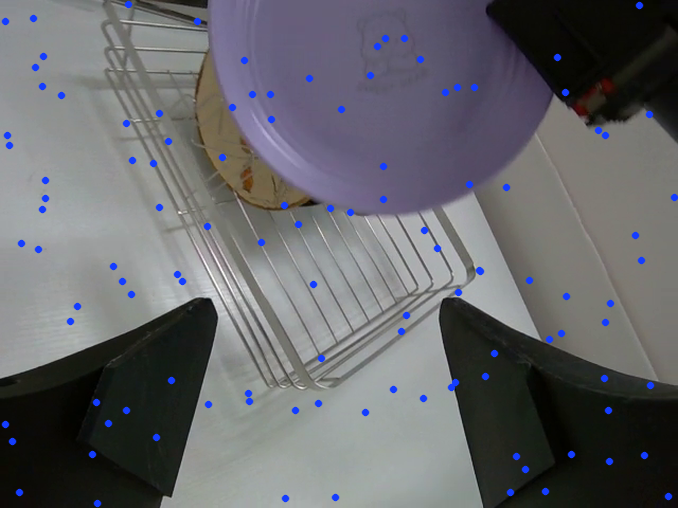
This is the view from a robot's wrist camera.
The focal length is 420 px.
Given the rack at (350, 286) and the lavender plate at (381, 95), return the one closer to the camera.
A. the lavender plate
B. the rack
A.
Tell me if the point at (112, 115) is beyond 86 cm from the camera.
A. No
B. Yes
A.
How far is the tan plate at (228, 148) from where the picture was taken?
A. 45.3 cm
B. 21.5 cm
A.
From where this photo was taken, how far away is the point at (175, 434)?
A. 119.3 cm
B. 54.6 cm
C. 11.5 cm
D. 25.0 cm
C.
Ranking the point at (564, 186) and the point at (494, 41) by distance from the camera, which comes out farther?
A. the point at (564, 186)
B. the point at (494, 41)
A.
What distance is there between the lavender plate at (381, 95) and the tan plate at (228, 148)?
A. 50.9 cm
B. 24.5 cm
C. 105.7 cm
B.
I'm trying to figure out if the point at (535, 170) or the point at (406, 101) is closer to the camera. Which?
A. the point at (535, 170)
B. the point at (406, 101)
B.
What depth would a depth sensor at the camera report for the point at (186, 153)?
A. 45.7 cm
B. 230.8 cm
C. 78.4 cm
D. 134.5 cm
A.
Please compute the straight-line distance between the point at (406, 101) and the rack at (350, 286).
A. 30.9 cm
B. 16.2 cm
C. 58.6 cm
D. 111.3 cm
A.
